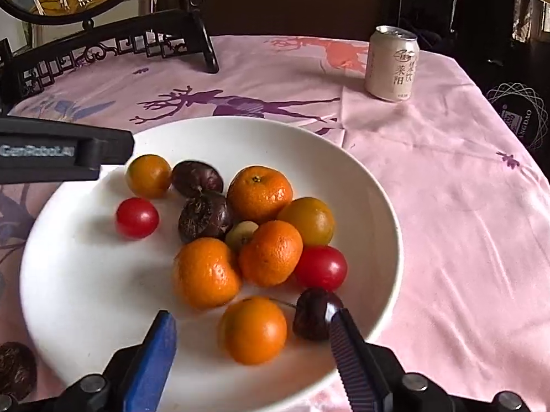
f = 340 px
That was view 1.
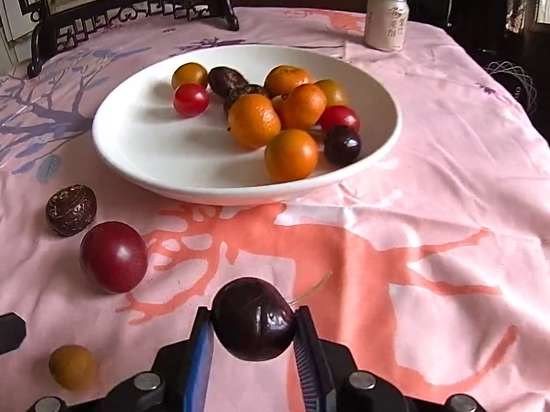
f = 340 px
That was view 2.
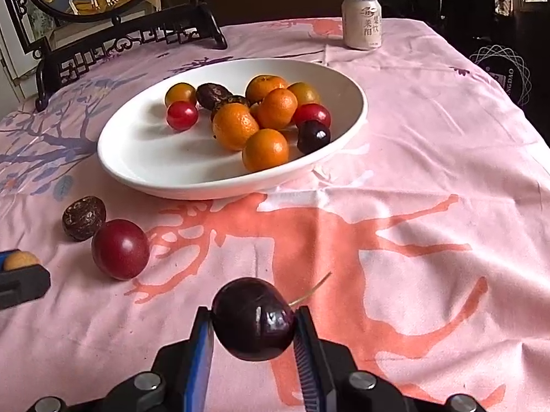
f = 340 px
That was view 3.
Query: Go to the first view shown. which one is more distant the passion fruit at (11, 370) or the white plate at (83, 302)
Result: the white plate
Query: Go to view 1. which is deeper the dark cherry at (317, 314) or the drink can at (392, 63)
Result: the drink can
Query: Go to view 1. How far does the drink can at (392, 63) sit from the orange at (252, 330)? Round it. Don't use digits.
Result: fourteen inches
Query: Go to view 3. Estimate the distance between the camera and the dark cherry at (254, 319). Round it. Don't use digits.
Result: four inches
